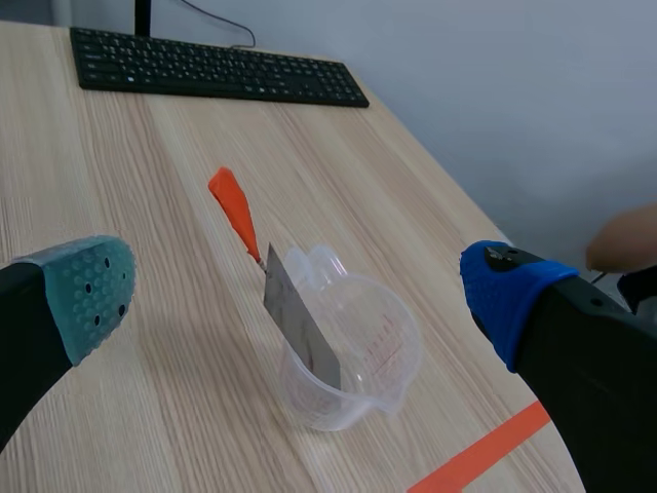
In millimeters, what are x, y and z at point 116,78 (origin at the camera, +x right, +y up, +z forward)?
(-256, 194, 465)

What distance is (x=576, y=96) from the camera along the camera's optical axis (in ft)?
2.296

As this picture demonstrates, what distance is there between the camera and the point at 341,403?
0.240 metres

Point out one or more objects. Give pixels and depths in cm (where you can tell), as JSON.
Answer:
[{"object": "wooden table", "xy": [124, 175], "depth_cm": 39.0}, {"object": "black keyboard", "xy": [206, 67], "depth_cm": 54.5}, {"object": "metal scraper", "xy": [282, 302]}, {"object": "empty clear cup", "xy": [354, 371]}]

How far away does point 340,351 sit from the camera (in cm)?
33.9

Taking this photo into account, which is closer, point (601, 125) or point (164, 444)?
point (164, 444)

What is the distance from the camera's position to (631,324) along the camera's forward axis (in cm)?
6.4

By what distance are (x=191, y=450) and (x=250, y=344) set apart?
0.086 meters

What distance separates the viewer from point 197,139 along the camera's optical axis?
0.463 m

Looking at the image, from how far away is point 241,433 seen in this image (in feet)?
0.897

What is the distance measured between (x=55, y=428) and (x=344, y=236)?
0.294 m

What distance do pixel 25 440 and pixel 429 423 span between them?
277 mm

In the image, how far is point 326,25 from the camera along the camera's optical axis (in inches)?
28.30

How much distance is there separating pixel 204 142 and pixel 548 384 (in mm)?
453

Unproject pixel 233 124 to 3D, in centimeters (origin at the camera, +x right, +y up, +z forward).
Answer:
(-12.8, 15.0, 50.6)

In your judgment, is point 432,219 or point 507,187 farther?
point 507,187

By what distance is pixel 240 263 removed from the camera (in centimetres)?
36.9

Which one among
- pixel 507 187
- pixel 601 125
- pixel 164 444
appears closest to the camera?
pixel 164 444
